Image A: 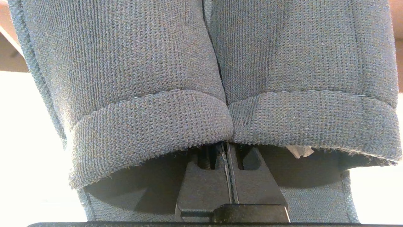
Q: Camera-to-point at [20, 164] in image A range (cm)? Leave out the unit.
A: 75.0
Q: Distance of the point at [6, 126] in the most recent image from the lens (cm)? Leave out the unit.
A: 81.0
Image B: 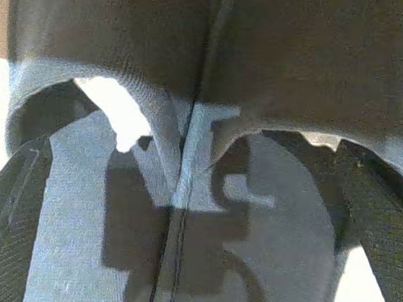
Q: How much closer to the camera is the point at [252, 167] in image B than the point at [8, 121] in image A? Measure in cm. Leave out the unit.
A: 62.8
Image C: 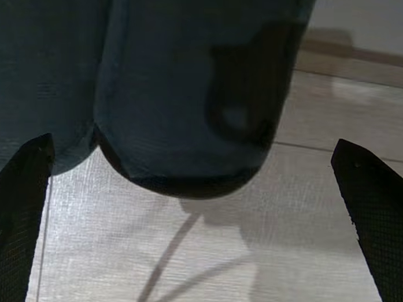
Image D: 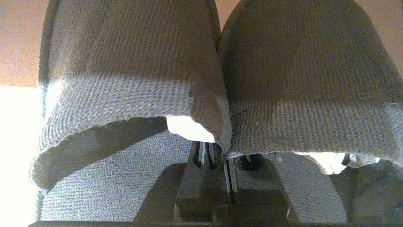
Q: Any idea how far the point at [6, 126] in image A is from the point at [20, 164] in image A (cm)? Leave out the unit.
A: 18.7
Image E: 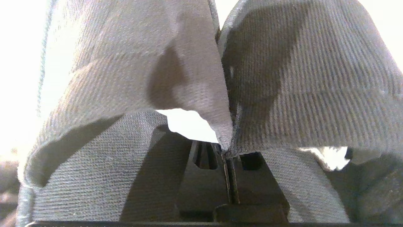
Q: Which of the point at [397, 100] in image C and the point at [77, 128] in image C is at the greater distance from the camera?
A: point at [397, 100] in image C
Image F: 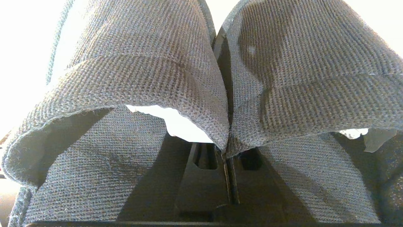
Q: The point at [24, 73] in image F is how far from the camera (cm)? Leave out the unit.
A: 45.2
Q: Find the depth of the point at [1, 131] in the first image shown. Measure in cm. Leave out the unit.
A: 80.3
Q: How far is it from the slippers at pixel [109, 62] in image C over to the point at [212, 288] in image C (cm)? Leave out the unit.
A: 18.3
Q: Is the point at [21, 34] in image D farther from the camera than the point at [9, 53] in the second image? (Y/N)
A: Y
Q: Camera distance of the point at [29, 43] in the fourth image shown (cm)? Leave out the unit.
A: 23.6
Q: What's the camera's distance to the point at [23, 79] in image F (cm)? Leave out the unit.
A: 45.8
